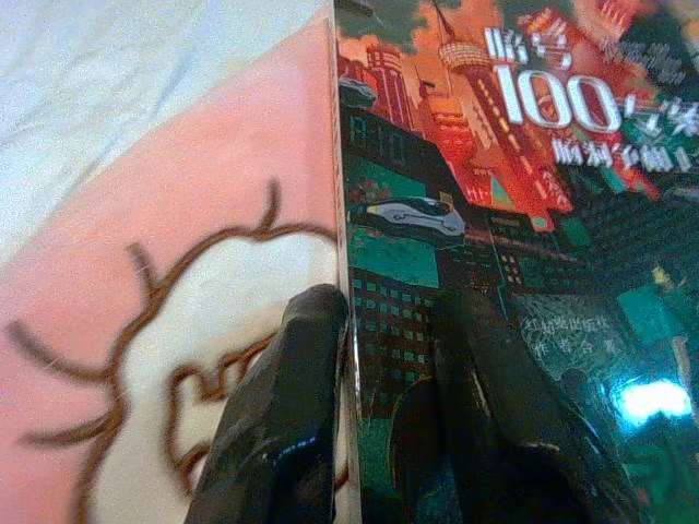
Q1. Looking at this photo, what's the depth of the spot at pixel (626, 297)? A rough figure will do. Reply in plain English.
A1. Somewhere near 12 centimetres.

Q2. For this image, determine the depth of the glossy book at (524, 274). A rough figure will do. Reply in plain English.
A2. Around 12 centimetres.

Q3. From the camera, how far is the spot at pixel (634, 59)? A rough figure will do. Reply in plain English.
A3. It's about 16 centimetres away.

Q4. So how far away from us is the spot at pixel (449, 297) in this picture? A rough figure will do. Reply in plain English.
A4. Somewhere near 9 centimetres.

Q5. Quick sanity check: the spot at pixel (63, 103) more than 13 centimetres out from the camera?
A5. Yes

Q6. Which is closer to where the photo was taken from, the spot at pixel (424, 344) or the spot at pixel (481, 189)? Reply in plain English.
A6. Looks like the spot at pixel (424, 344).

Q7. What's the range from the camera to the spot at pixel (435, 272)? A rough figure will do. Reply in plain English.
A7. Roughly 11 centimetres.

